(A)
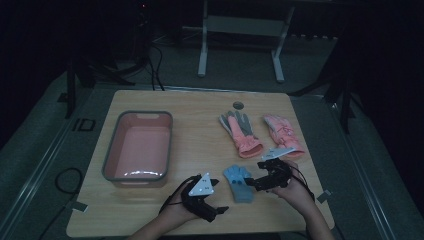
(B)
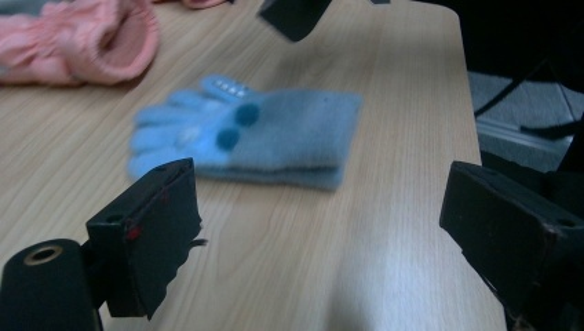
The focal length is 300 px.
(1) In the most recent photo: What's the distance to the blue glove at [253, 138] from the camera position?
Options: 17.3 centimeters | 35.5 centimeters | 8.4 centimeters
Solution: 17.3 centimeters
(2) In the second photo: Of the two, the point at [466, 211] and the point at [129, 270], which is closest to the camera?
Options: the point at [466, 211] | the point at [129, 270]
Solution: the point at [129, 270]
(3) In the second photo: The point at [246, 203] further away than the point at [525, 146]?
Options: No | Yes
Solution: No
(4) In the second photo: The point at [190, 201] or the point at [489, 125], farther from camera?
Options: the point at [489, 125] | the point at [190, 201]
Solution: the point at [489, 125]
